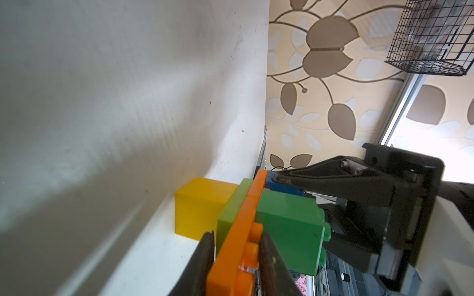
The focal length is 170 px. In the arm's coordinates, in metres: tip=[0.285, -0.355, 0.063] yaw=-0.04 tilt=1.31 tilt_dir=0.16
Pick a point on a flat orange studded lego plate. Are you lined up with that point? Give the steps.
Flat orange studded lego plate: at (246, 212)
Spot straight below the gripper: (164, 224)
Offset right in the picture ≈ 0.004 m
Offset up in the picture ≈ 0.015 m
Picture right, in the arm's axes = (cos(yaw), sin(yaw)) = (cos(-0.04), sin(-0.04)) = (0.999, -0.040)
Picture up, in the arm's axes = (-sin(yaw), cos(yaw)) = (0.040, 0.999)
Move = offset right * picture right + offset up * picture up = 0.004 * (0.999, -0.040) + 0.015 * (0.040, 0.999) = (0.005, 0.015) m
New position = tip + move = (0.285, -0.355) + (0.005, 0.015) = (0.290, -0.340) m
Length of the move = sqrt(0.005^2 + 0.015^2) = 0.016 m
Lined up (within 0.02 m)? 0.016 < 0.02, so yes
